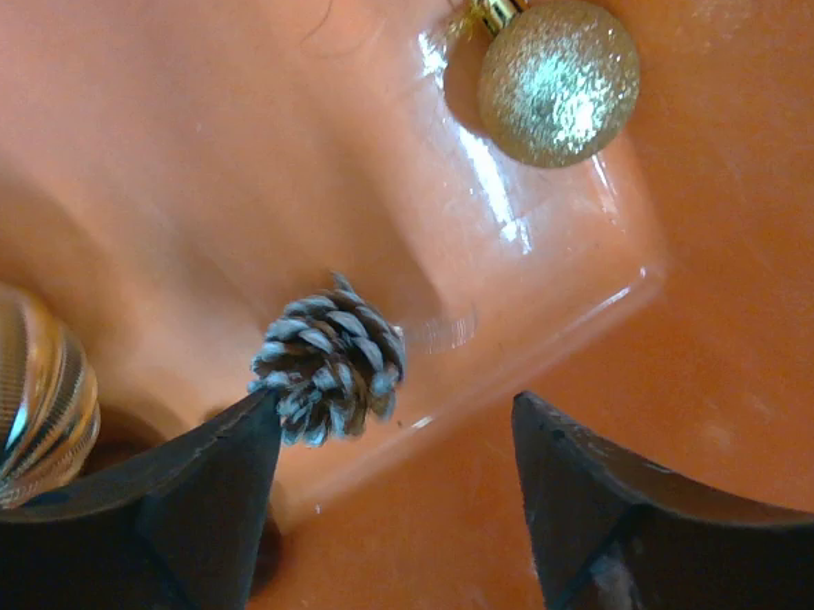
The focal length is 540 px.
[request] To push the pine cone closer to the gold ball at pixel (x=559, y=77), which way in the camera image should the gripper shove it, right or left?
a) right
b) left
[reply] a) right
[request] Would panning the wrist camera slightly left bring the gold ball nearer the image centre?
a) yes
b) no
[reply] b) no
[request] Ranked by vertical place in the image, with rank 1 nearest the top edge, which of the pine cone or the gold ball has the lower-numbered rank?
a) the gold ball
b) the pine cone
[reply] a) the gold ball
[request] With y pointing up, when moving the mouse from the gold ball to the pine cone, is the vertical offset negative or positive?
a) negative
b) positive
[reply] a) negative
